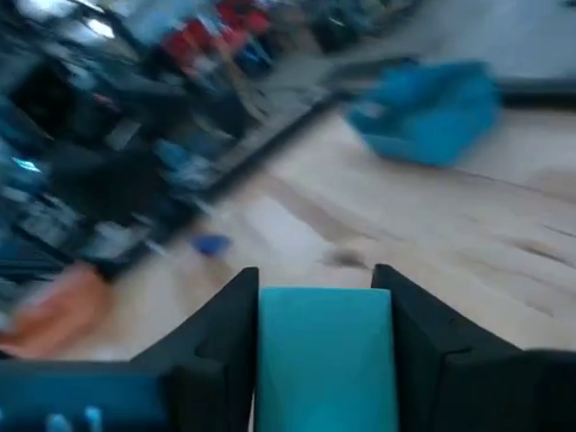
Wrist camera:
1. For this image, determine the depth of the light cyan block located at [324, 353]. Answer in cm. Reply in plain English.
Its depth is about 8 centimetres.
2. For this image, determine the depth of point [460, 309]. Answer in cm. Reply in plain English.
Its depth is about 27 centimetres.
3. For this image, determine the depth of point [537, 333]. Answer in cm. Reply in plain English.
Its depth is about 23 centimetres.
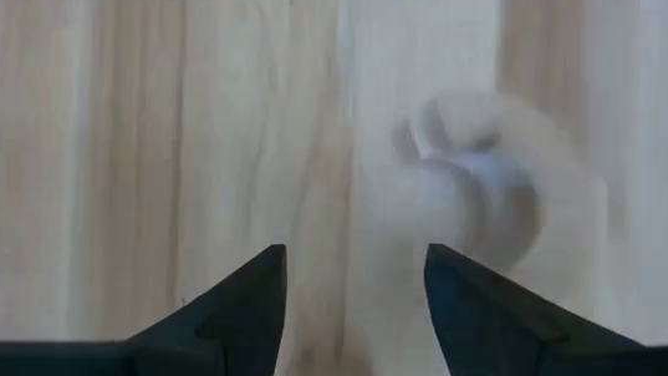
4. For this image, determine the depth of the pale wooden arch-shaped block located at [482, 184]. Answer in cm. Reply in plain English.
Its depth is about 14 centimetres.
5. For this image, determine the depth of point [387, 167]. Answer in cm. Reply in plain English.
Its depth is about 14 centimetres.
6. For this image, determine the depth of point [643, 59]. Answer in cm. Reply in plain English.
Its depth is about 14 centimetres.
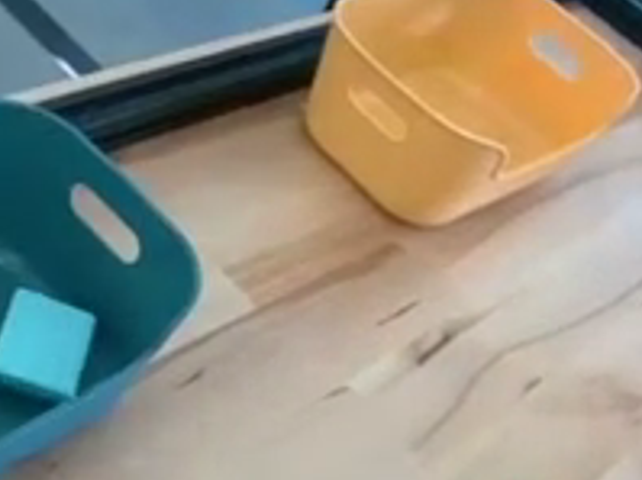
7. For this image, determine the depth of point [466, 381]. Answer in cm. Reply in plain English.
Its depth is about 43 centimetres.
8. For this image, determine the depth of point [46, 439]. Answer in cm. Reply in plain English.
Its depth is about 30 centimetres.
9. For this image, determine the depth of point [579, 471]. Answer in cm. Reply in plain English.
Its depth is about 42 centimetres.
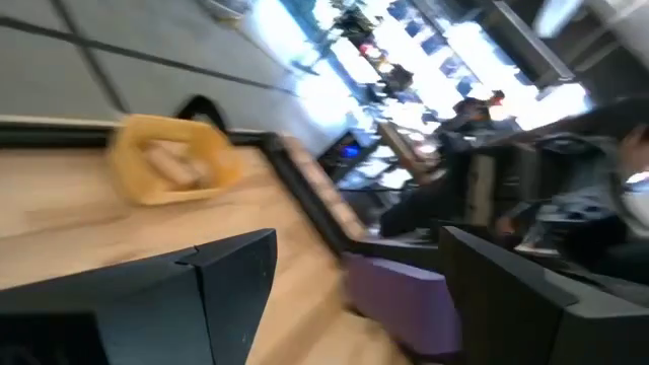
10. For this image, determine the depth of point [235, 125]. Answer in cm. Reply in plain English.
Its depth is about 238 centimetres.
11. For this image, determine the depth of point [248, 151]. Answer in cm. Reply in plain English.
Its depth is about 64 centimetres.
12. For this image, determine the depth of point [412, 172]. Answer in cm. Reply in plain English.
Its depth is about 183 centimetres.
